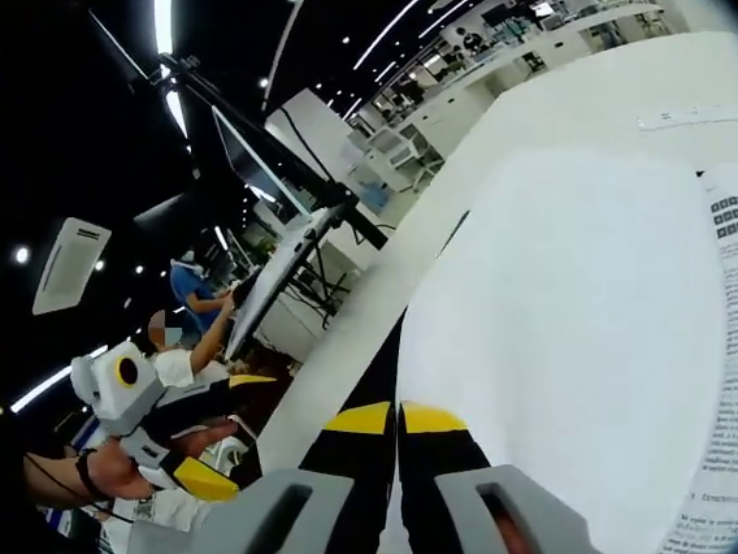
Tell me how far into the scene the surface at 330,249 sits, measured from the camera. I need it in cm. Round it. 180 cm.
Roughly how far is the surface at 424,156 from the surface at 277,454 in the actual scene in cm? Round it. 315 cm.
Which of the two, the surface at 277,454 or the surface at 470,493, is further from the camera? The surface at 277,454.
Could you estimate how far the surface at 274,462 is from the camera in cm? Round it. 30 cm.
